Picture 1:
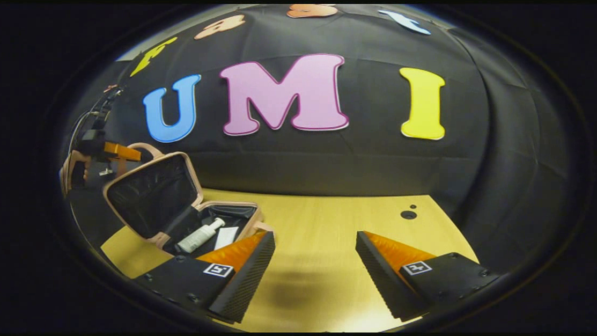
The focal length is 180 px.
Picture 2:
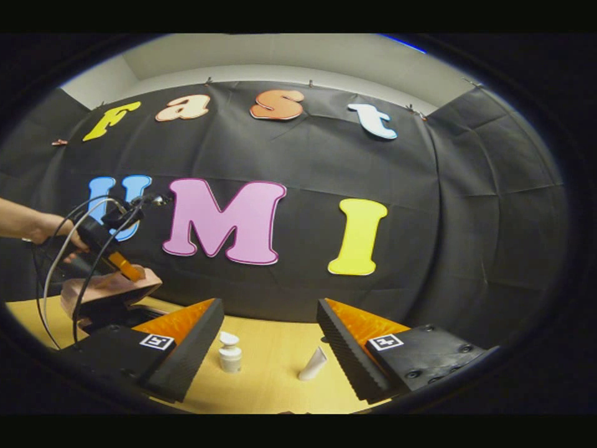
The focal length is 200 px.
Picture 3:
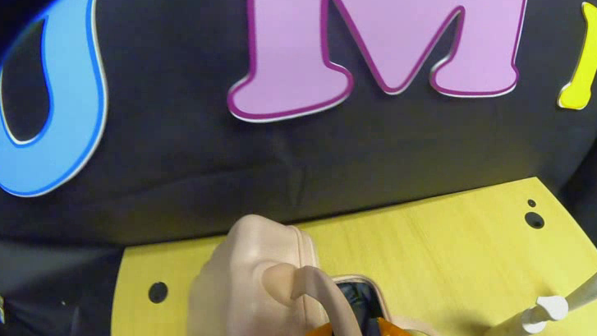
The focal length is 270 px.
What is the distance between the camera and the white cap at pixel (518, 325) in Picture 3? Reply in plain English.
Measured from the camera, the white cap at pixel (518, 325) in Picture 3 is 17.7 cm away.
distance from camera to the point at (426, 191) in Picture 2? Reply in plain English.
The point at (426, 191) in Picture 2 appears at a camera distance of 66.4 cm.
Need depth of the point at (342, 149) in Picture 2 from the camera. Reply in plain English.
The point at (342, 149) in Picture 2 lies at roughly 62.5 cm from the camera.
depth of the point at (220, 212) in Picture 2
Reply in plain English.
Judging by eye, the point at (220, 212) in Picture 2 is 54.8 cm from the camera.
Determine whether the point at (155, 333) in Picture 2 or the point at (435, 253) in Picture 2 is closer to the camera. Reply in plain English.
Of the point at (155, 333) in Picture 2 and the point at (435, 253) in Picture 2, the one in front from the camera's view is the point at (155, 333) in Picture 2.
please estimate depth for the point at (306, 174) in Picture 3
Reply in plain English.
The camera's distance to the point at (306, 174) in Picture 3 comes out to 39.1 cm.
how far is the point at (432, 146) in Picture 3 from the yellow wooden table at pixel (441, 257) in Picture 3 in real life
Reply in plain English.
The straight-line distance between the yellow wooden table at pixel (441, 257) in Picture 3 and the point at (432, 146) in Picture 3 is 22.6 cm.
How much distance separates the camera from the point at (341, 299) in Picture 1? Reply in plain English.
The range from the camera to the point at (341, 299) in Picture 1 is 22.4 cm.
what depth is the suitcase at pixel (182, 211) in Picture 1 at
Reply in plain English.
Measured from the camera, the suitcase at pixel (182, 211) in Picture 1 is 43.3 cm away.
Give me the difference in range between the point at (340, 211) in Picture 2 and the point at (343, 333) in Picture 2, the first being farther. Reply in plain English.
The point at (340, 211) in Picture 2 is farther from the camera than the point at (343, 333) in Picture 2 by 51.1 cm.
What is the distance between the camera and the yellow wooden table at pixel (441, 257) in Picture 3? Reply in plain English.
The yellow wooden table at pixel (441, 257) in Picture 3 lies at roughly 39.1 cm from the camera.
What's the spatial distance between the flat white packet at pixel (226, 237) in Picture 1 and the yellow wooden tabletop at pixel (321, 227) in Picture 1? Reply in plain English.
Straight-line distance, the flat white packet at pixel (226, 237) in Picture 1 to the yellow wooden tabletop at pixel (321, 227) in Picture 1: 27.1 cm.
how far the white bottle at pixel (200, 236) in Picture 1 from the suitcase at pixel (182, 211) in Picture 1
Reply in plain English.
The distance separating the white bottle at pixel (200, 236) in Picture 1 and the suitcase at pixel (182, 211) in Picture 1 is roughly 12.3 cm.
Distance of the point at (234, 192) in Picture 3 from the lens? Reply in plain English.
Measured from the camera, the point at (234, 192) in Picture 3 is 39.5 cm away.
